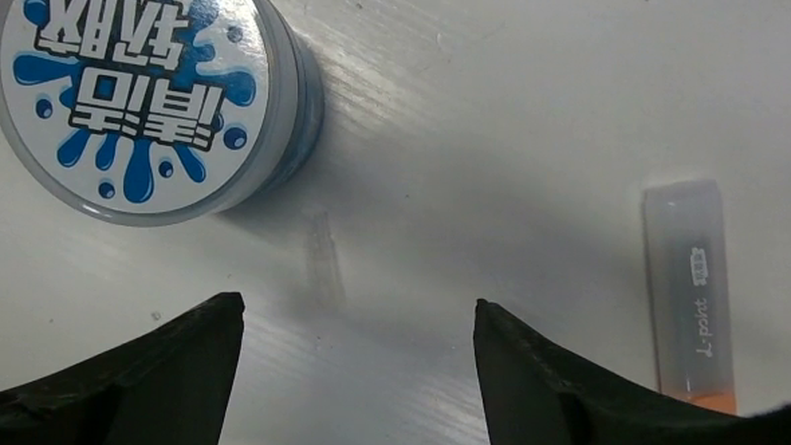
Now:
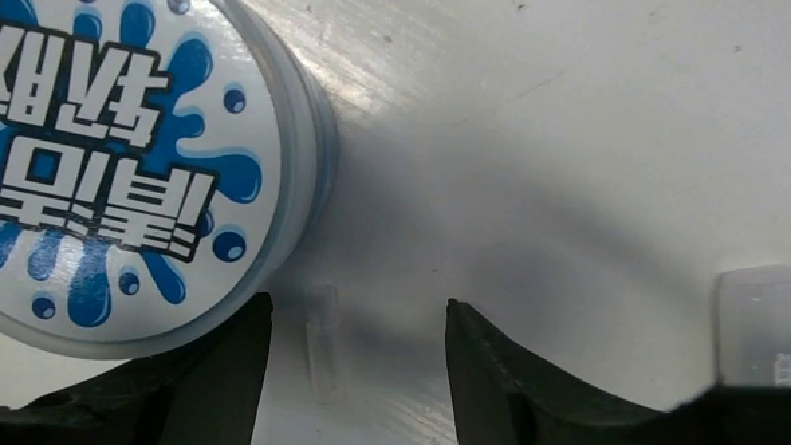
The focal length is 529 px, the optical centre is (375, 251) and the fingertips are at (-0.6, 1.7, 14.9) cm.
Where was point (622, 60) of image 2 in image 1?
[552, 13]
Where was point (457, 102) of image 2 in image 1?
[418, 55]
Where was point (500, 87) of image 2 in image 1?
[452, 40]
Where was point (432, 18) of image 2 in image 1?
out of view
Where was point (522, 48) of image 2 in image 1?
[468, 8]
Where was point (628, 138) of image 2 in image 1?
[560, 77]
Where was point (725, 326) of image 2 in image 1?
[651, 228]
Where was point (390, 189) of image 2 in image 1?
[367, 129]
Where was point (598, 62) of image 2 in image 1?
[532, 15]
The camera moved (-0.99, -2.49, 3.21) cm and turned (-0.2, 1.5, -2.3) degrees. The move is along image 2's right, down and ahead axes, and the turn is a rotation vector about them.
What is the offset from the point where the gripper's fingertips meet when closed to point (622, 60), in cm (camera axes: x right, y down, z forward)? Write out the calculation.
Same point in image 1: (552, 13)
Lens distortion: small
With the camera's turn undone = (552, 13) rotated by (0.2, -1.5, 2.3) degrees = (546, 20)
Parallax in x = 546 − 622 = -76 px
Pixels from centre = 546 − 375 = 171 px
Depth = (focal length × move right − pixels from centre × move ahead) / parallax = (529 × (-0.99) − 171 × 3.21) / (-76) = (-523.71 − 548.91) / (-76) = -1072.62 / (-76) = 14.1 cm
Right of the camera = (x − centre x) × depth / focal length = (622 − 375) × 14.1 / 529 = 6.6 cm
Down from the camera = (y − centre y) × depth / focal length = (60 − 251) × 14.1 / 529 = -5.1 cm
Offset = (right, down, depth) − fingertips = (6.6, -5.1, 14.1) − (-0.6, 1.7, 14.9) = (7.2, -6.8, -0.8) cm
Is that point where the fingertips would close? no
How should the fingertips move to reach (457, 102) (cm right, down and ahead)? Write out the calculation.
Same point in image 1: (418, 55)
Lens distortion: small
With the camera's turn undone = (418, 55) rotated by (0.2, -1.5, 2.3) degrees = (412, 55)
Parallax in y = 55 − 102 = -47 px
Pixels from centre = 55 − 251 = -196 px
Depth = (focal length × move down − pixels from centre × move ahead) / parallax = (529 × (-2.49) − (-196) × 3.21) / (-47) = (-1317.21 − (-629.16)) / (-47) = -688.05 / (-47) = 14.6 cm
Right of the camera = (x − centre x) × depth / focal length = (457 − 375) × 14.6 / 529 = 2.3 cm
Down from the camera = (y − centre y) × depth / focal length = (102 − 251) × 14.6 / 529 = -4.1 cm
Offset = (right, down, depth) − fingertips = (2.3, -4.1, 14.6) − (-0.6, 1.7, 14.9) = (2.9, -5.8, -0.3) cm
Is that point where the fingertips would close? no
